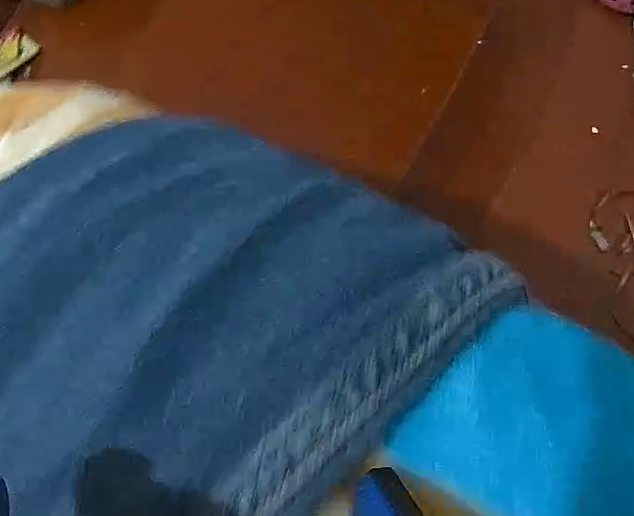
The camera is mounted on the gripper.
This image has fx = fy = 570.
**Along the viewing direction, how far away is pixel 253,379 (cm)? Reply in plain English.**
I'd say 12.1 cm.

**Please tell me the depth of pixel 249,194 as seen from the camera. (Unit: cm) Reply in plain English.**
Somewhere near 15.9 cm.

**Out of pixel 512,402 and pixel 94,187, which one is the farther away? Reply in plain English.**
I think pixel 94,187.

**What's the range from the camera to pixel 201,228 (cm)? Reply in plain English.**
Roughly 15.1 cm from the viewpoint.

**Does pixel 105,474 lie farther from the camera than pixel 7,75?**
no

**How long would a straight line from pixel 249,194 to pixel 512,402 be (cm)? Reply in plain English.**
It comes to 8.9 cm.

